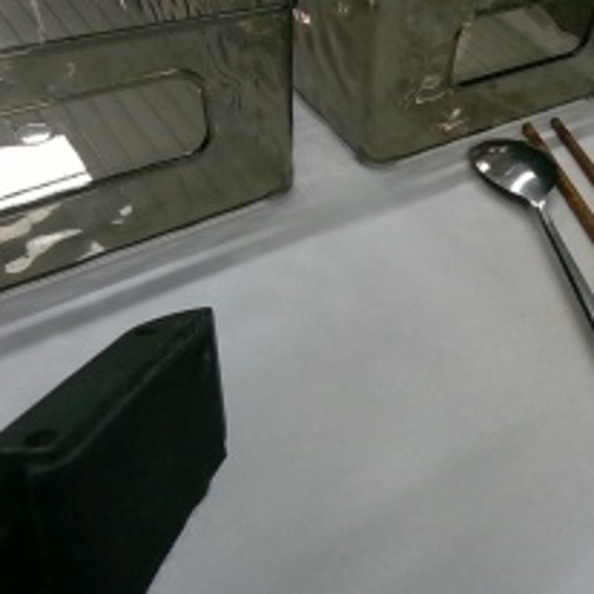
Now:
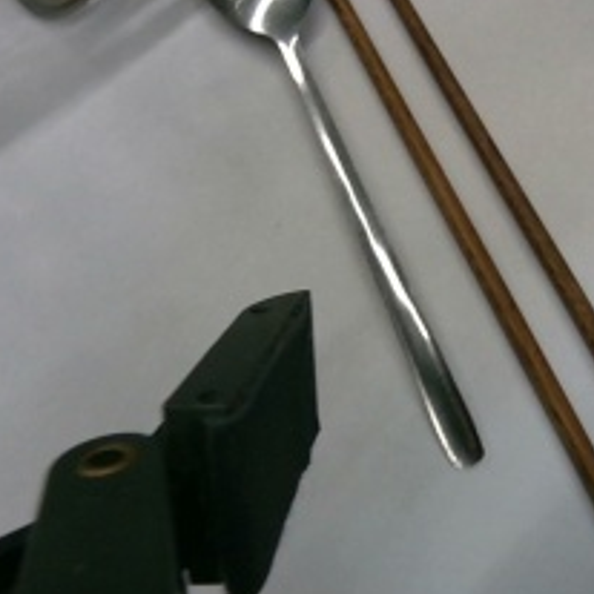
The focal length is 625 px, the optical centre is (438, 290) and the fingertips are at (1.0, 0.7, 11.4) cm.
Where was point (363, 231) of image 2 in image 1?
out of view
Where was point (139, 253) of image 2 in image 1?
[415, 312]
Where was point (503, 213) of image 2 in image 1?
out of view
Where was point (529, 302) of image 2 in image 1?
out of view
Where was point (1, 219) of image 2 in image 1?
[318, 271]
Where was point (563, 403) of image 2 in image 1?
out of view
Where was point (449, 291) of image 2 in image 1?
out of view
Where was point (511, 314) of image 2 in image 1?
out of view
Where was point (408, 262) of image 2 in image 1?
out of view
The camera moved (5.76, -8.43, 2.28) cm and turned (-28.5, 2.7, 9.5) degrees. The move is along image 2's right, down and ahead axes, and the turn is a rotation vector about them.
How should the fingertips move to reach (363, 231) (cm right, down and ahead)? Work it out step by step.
Match in image 1: out of view, so can't triangulate
Estimated depth: about 17.7 cm
Right of the camera = (x - centre x) * depth / focal length = (363 - 438) * 17.7 / 625 = -2.1 cm
Down from the camera = (y - centre y) * depth / focal length = (231 - 290) * 17.7 / 625 = -1.7 cm
Offset = (right, down, depth) - fingertips = (-2.1, -1.7, 17.7) - (1.0, 0.7, 11.4) = (-3.1, -2.4, 6.3) cm
Between the fingers? no
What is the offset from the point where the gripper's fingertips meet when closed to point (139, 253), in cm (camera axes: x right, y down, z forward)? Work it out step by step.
Match in image 1: (415, 312)
Lens distortion: small
With the camera's turn undone = (415, 312) rotated by (28.5, -2.7, -9.5) degrees = (357, -13)
Shift in y = -13 - 253 = -266 px
Pixels from centre = -13 - 290 = -303 px
Depth = (focal length * move down - pixels from centre * move ahead) / shift = (625 * (-8.43) - (-303) * 2.28) / (-266) = (-5268.75 - (-690.84)) / (-266) = -4577.91 / (-266) = 17.2 cm
Right of the camera = (x - centre x) * depth / focal length = (139 - 438) * 17.2 / 625 = -8.2 cm
Down from the camera = (y - centre y) * depth / focal length = (253 - 290) * 17.2 / 625 = -1.0 cm
Offset = (right, down, depth) - fingertips = (-8.2, -1.0, 17.2) - (1.0, 0.7, 11.4) = (-9.2, -1.7, 5.8) cm
Between the fingers? no
